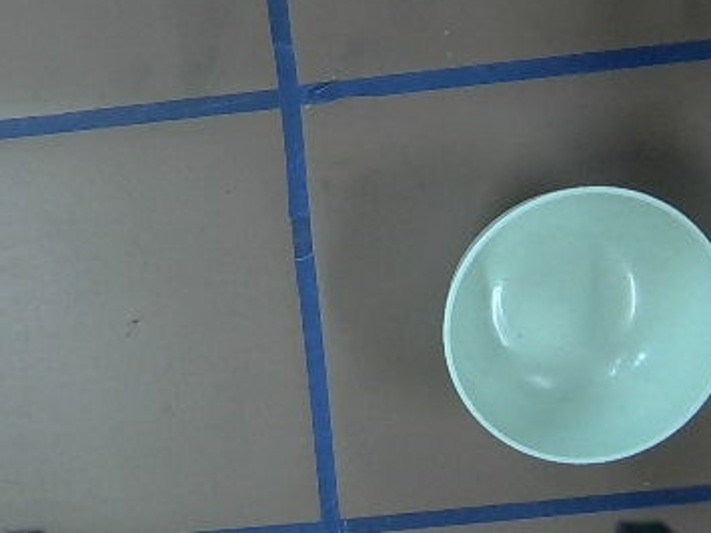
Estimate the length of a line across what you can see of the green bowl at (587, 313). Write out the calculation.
Physical size ≈ 13.2 cm
Opposite edges: (587, 187), (587, 461)
Size in the image = 461 - 187 = 274 px
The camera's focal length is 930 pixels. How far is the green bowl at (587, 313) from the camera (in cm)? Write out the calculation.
Distance = focal length · physical size / size in the image = 930 · 13.2 / 274 = 44.8 cm
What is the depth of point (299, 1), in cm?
46.2
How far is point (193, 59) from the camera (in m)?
0.468
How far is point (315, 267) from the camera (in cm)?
48.7
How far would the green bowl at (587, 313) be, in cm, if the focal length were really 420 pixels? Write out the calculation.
Distance = focal length · physical size / size in the image = 420 · 13.2 / 274 = 20.2 cm
